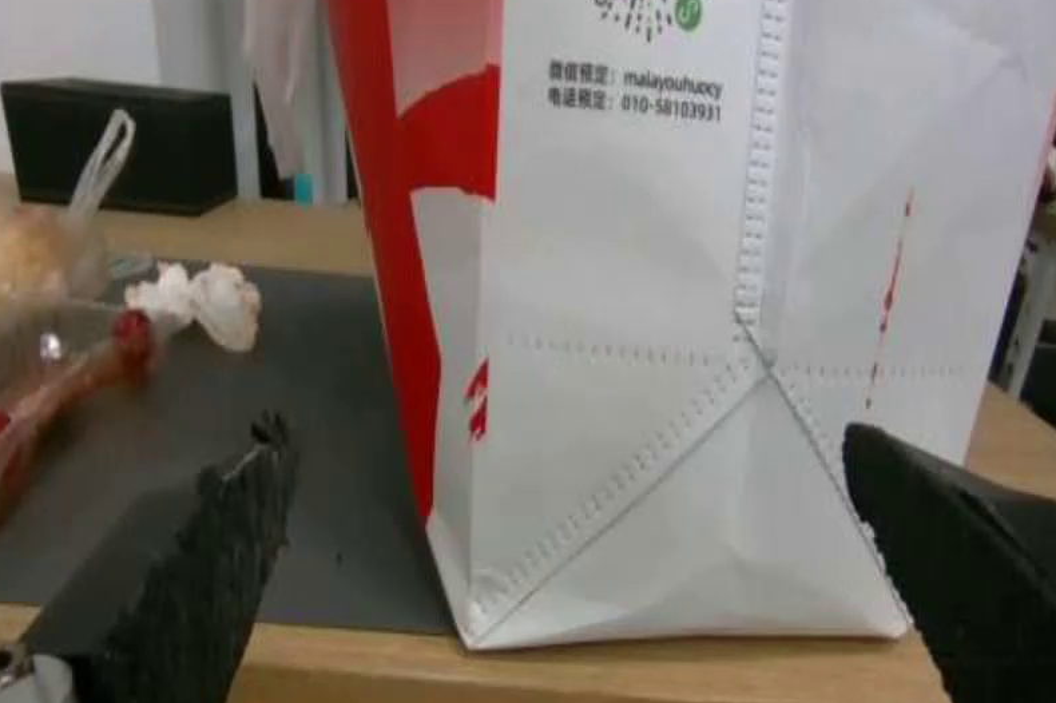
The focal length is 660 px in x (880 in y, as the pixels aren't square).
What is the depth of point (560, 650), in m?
0.27
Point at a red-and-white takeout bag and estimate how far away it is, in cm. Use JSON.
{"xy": [682, 296], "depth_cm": 22.9}
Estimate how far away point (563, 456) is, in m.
0.24
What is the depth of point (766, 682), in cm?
26.8
